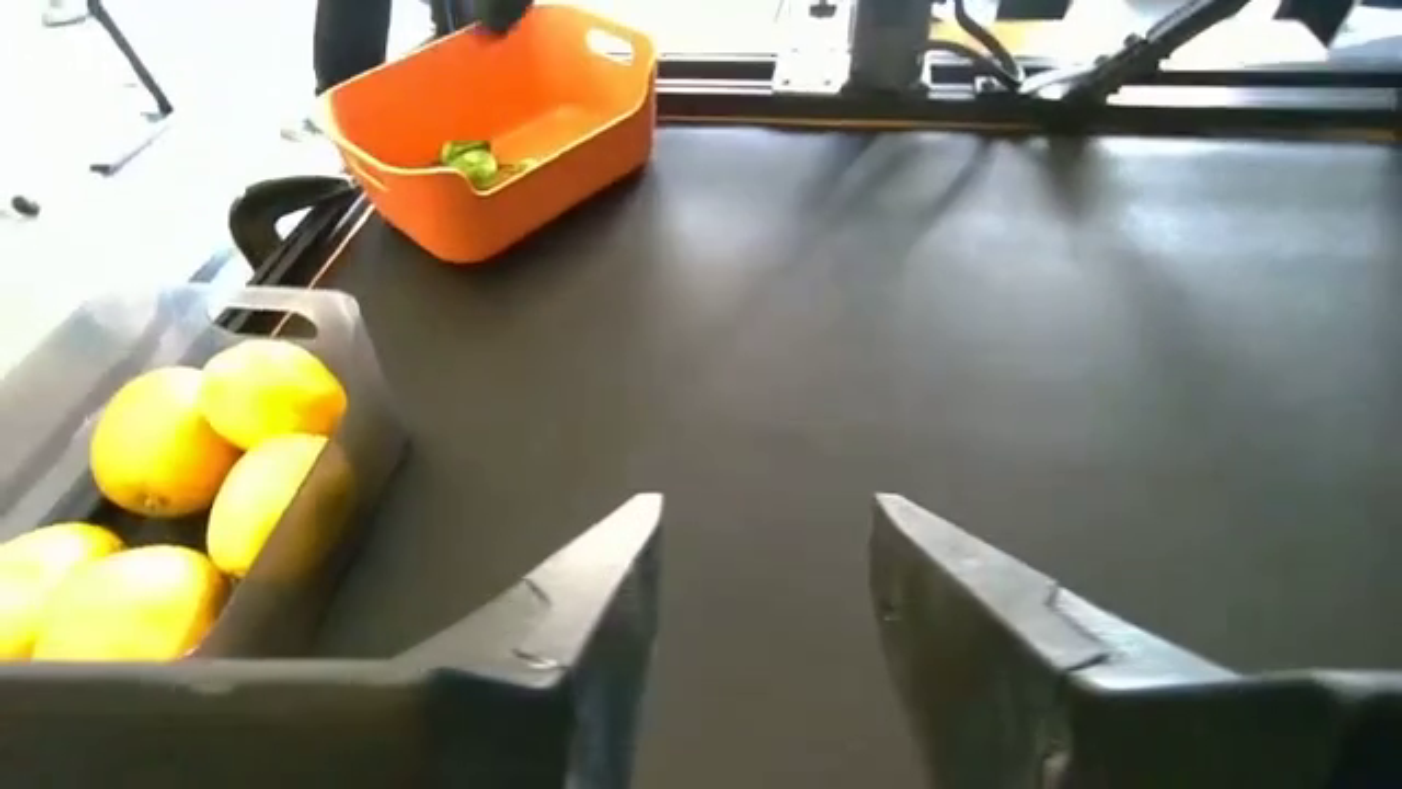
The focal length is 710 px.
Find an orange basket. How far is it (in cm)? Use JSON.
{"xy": [493, 121], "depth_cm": 52.6}
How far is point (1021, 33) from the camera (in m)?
0.571
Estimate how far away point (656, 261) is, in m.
0.435
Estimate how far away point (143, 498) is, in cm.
30.0
